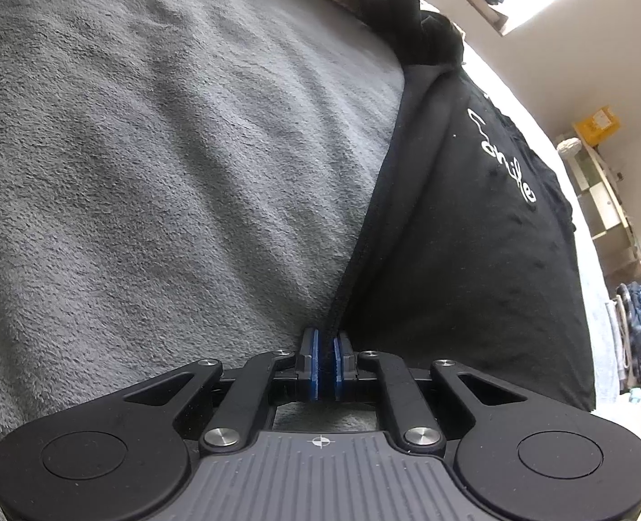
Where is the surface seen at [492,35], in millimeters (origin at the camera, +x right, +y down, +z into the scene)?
(893, -1163, 1314)

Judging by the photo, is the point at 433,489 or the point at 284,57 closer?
the point at 433,489

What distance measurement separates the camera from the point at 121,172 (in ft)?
0.422

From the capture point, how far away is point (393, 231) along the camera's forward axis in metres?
0.197

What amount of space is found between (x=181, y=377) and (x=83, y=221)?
0.081 meters

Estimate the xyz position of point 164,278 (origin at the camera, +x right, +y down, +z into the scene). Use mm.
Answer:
(-63, 7, 127)

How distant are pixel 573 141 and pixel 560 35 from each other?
683 millimetres

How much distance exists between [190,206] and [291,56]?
156mm

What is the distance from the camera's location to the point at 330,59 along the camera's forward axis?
25.4cm

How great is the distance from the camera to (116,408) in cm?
6.2

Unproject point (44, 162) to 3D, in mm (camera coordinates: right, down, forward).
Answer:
(-120, -42, 107)

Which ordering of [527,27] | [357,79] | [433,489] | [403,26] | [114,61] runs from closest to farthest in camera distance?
[433,489] < [114,61] < [357,79] < [403,26] < [527,27]

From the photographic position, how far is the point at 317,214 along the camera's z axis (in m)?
0.176

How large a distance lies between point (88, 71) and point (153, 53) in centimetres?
4.2

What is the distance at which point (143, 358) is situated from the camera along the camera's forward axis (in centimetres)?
11.2

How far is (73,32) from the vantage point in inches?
4.84

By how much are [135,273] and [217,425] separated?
0.273ft

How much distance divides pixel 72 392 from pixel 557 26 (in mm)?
2107

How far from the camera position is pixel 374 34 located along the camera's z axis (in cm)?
34.8

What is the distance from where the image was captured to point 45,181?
0.106 m

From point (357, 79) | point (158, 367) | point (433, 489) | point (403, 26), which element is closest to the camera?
point (433, 489)

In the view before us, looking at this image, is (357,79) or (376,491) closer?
(376,491)

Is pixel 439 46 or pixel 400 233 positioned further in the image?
pixel 439 46
